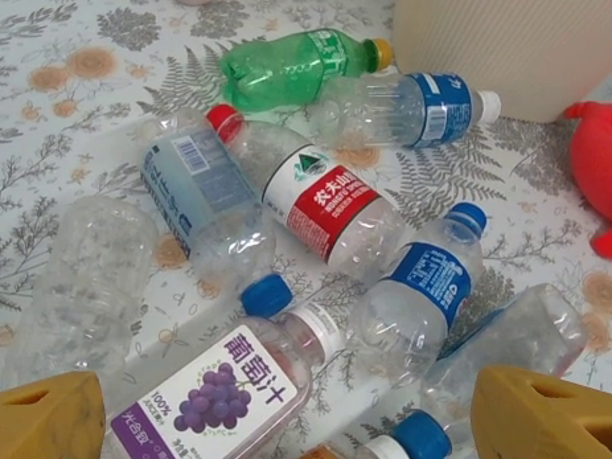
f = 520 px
For the blue-label bottle at [415, 109] to get to the grape-label bottle at [210, 413], it must be dragged across the image to the left.
the on-screen vertical direction for getting the green bottle at [296, 69] to the grape-label bottle at [210, 413] is down
The way the grape-label bottle at [210, 413] must go, vertically in the frame, to land at the blue-label bottle at [415, 109] is up.
To place the green bottle at [296, 69] at the blue-label bottle at [415, 109], the robot would have to move it horizontally to the right in the image.
